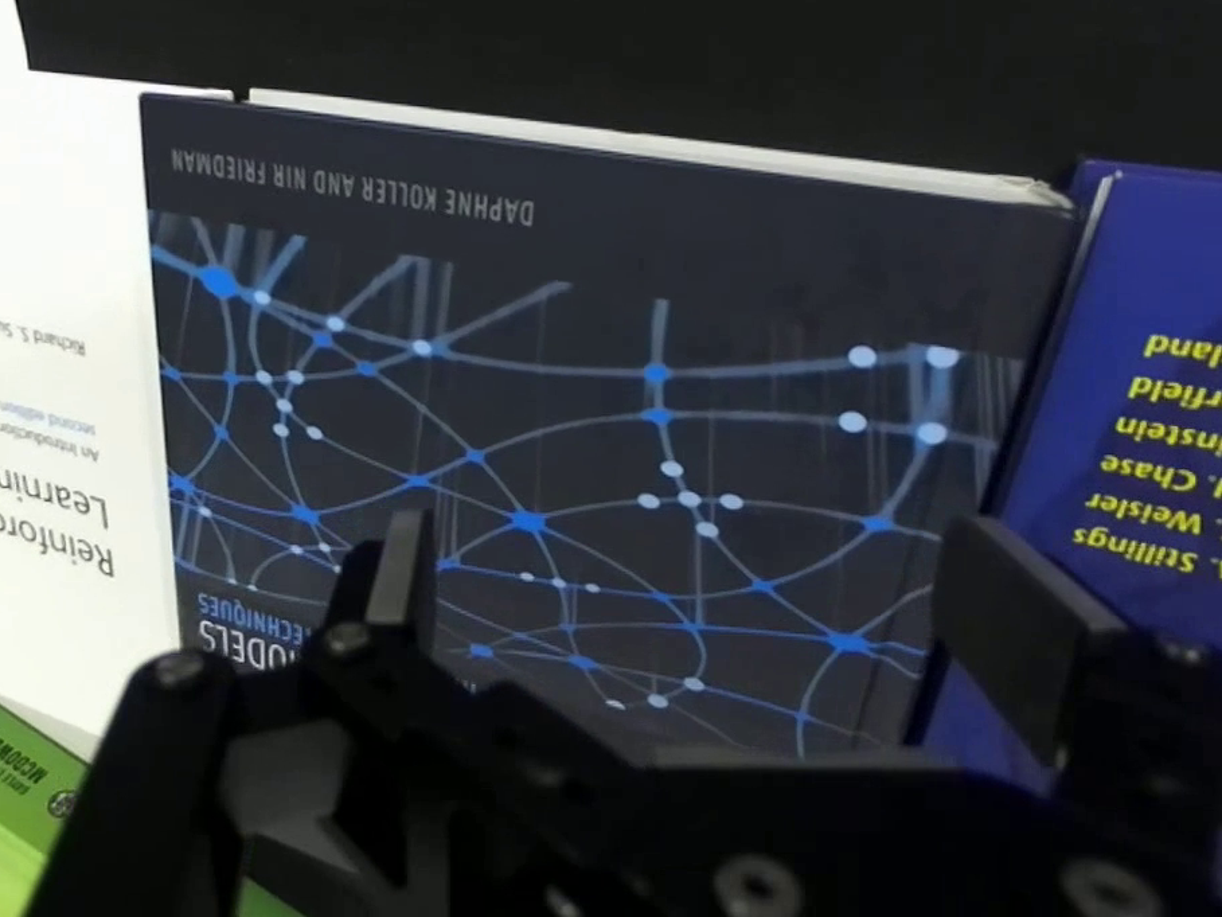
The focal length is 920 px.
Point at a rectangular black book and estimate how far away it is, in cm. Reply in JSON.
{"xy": [649, 350], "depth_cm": 20.9}
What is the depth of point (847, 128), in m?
0.219
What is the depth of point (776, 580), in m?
0.217
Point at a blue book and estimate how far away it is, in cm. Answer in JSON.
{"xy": [1187, 484], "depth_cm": 17.6}
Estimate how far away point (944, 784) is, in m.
0.087
